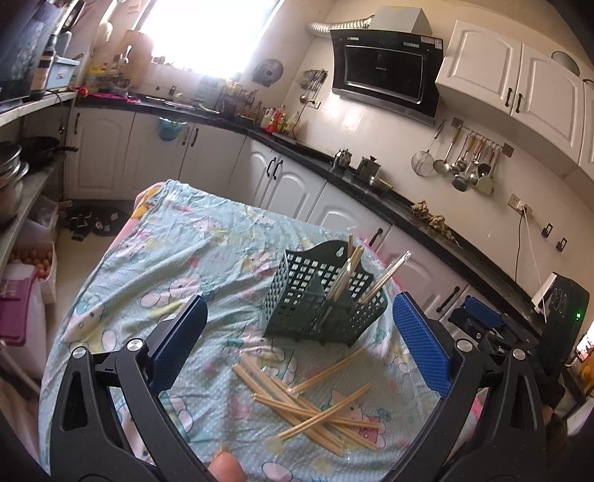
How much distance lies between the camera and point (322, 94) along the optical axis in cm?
174.8

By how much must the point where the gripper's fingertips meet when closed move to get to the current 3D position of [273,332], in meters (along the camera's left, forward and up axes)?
(0.036, 0.205, -0.115)

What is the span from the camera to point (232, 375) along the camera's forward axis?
0.248 meters

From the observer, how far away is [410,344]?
92mm

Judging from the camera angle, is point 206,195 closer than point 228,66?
Yes

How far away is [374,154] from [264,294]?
138.8 centimetres

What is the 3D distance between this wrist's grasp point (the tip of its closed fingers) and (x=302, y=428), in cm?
20.6

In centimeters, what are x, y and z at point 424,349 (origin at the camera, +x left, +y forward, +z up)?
(-5.6, 8.0, -5.0)

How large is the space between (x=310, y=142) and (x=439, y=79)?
1202 mm

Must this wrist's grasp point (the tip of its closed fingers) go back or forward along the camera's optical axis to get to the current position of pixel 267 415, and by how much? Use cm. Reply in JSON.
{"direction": "forward", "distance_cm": 8.5}

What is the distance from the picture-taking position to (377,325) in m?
0.463

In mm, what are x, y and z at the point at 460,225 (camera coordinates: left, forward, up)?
(-954, 1090, 60)

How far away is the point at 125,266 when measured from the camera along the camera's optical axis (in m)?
0.305

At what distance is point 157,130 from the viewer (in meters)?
1.094

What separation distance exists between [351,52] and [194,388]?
75.34 inches

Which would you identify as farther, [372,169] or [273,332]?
[372,169]

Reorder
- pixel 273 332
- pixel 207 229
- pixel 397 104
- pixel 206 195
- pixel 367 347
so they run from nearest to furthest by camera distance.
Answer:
pixel 273 332, pixel 367 347, pixel 207 229, pixel 206 195, pixel 397 104

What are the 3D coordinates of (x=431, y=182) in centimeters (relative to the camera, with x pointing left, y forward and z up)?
(-82.3, 120.4, 32.7)

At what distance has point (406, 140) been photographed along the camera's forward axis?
1290 millimetres

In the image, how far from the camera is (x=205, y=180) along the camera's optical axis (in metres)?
1.540

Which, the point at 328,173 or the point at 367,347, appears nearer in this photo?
the point at 367,347

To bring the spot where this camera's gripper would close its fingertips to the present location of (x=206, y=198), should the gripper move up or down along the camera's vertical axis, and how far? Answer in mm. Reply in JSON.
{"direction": "up", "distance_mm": 148}

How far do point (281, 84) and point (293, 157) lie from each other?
1.304m

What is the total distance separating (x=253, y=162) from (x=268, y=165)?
208mm

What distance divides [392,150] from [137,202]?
1457mm

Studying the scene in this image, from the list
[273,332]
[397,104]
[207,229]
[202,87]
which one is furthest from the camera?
[202,87]

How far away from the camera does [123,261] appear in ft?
1.013
